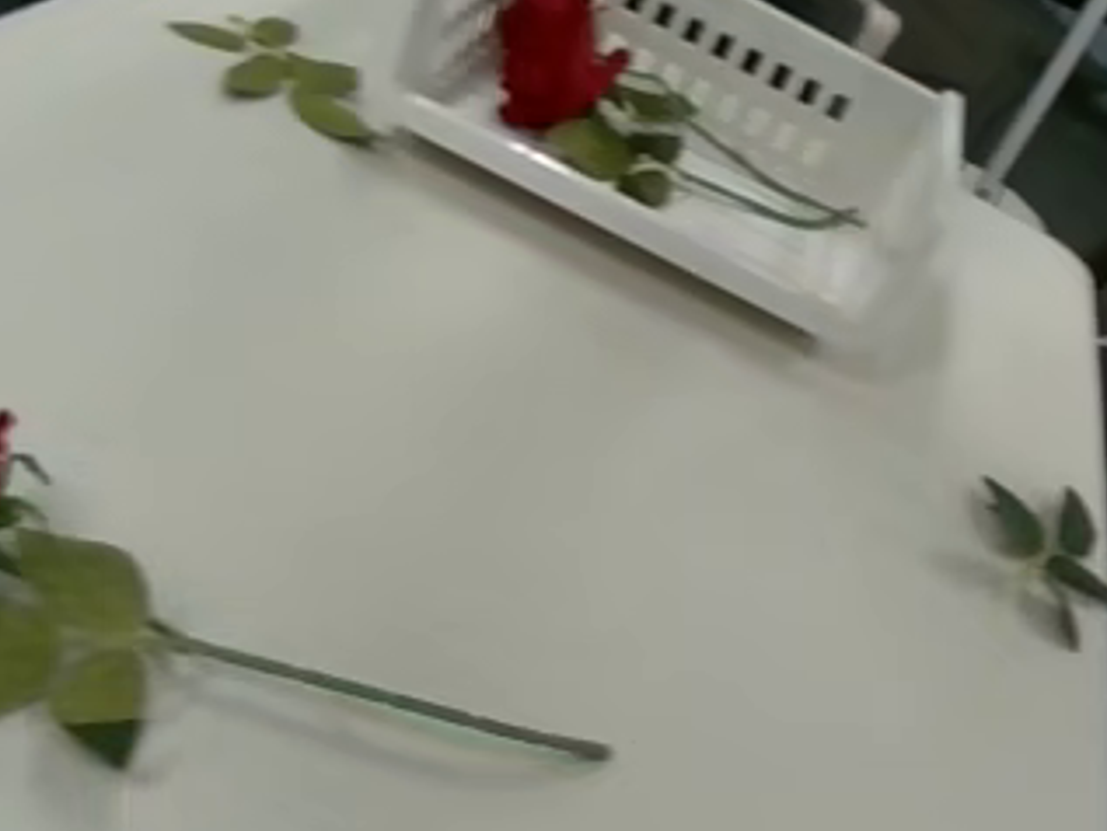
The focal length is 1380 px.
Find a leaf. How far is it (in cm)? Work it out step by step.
Location: (92, 591)
Edges: (24, 576), (147, 603)
Span in the image = √((147 - 24)² + (603 - 576)²) = 126 px
Real span ≈ 4.0 cm
Distance = focal length × real span / span in the image = 1380 × 4.0 / 126 = 43.8 cm
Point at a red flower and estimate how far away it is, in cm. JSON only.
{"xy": [553, 61], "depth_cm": 88.6}
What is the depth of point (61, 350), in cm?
58.8
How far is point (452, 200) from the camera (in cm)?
83.2
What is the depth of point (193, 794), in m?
0.455
